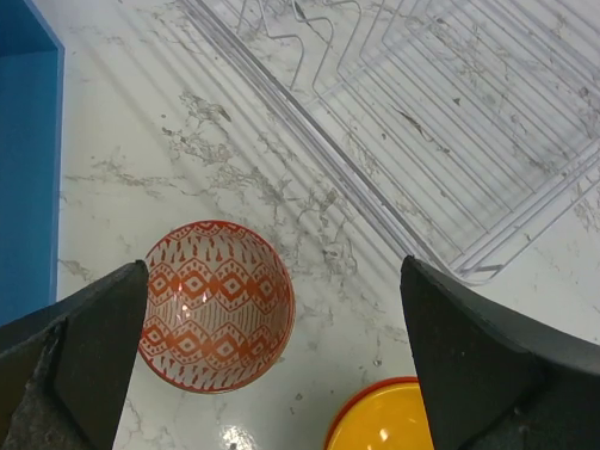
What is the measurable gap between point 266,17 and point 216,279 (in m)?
0.298

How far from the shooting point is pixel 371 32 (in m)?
0.493

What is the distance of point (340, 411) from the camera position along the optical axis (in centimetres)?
30.2

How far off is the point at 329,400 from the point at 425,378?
0.273m

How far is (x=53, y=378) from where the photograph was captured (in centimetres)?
8.6

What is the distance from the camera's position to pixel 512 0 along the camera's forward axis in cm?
50.8

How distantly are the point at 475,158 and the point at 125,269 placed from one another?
0.391 m

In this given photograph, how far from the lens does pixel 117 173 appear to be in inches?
17.28

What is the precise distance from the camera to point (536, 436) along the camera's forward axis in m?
0.074

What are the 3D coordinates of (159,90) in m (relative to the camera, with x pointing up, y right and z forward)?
(0.138, -0.144, 0.468)

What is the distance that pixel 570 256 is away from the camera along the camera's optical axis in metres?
0.422

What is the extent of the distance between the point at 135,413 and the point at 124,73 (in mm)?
330

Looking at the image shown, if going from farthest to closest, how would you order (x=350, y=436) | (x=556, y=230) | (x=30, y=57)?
1. (x=30, y=57)
2. (x=556, y=230)
3. (x=350, y=436)

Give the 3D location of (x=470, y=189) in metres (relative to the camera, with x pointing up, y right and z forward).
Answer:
(0.033, 0.158, 0.439)

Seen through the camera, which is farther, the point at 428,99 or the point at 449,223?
the point at 428,99

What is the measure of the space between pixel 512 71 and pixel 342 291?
28.9cm

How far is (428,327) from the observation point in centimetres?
12.3

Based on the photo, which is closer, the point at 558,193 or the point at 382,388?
the point at 382,388

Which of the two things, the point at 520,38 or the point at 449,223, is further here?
the point at 520,38

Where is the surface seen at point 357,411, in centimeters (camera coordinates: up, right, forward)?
(-11.4, 3.5, 29.2)

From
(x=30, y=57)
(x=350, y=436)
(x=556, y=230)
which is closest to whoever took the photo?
(x=350, y=436)

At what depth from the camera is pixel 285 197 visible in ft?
1.424

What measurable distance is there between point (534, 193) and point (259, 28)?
1.055 feet
